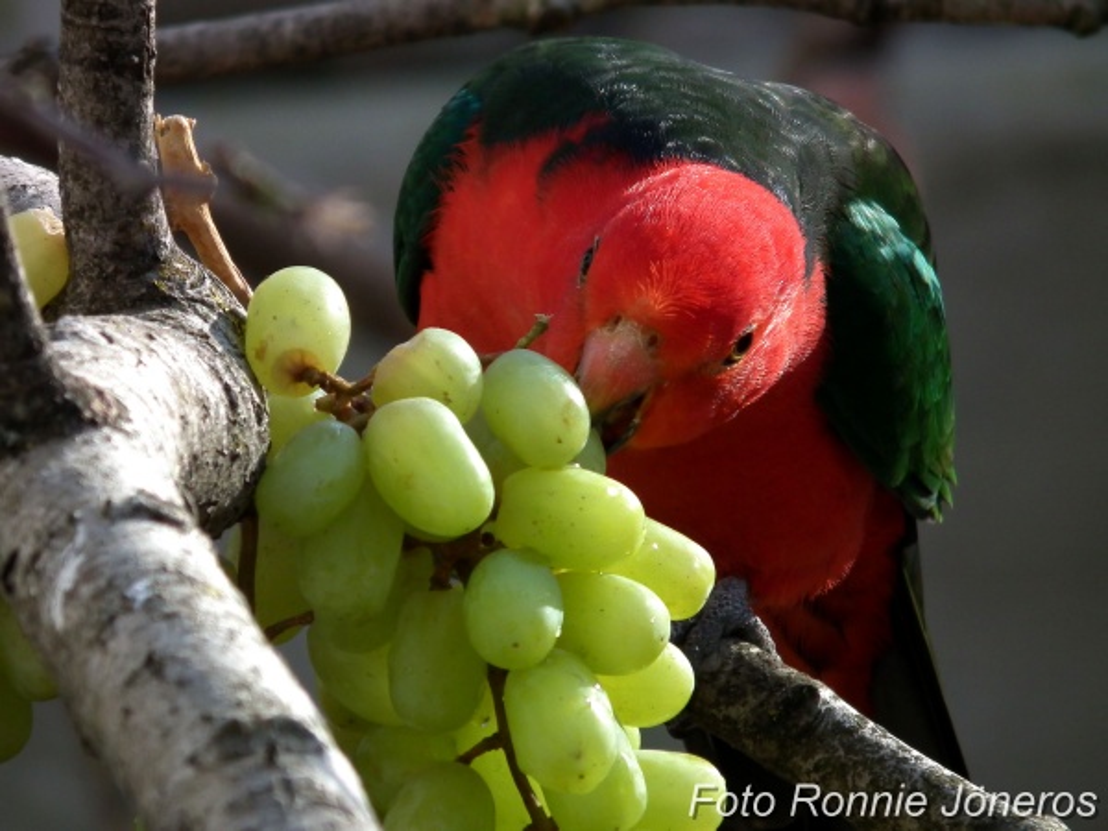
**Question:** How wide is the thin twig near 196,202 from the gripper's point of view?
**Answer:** Around 0.8 centimetres, I'd say.

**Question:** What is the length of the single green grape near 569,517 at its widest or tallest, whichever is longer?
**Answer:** About 2.1 centimetres, I think.

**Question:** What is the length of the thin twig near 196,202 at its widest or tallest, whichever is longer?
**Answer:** Best guess, 3.3 centimetres.

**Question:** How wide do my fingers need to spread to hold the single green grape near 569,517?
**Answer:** 1.5 centimetres or so.

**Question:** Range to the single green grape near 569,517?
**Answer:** The depth is 34.4 centimetres.

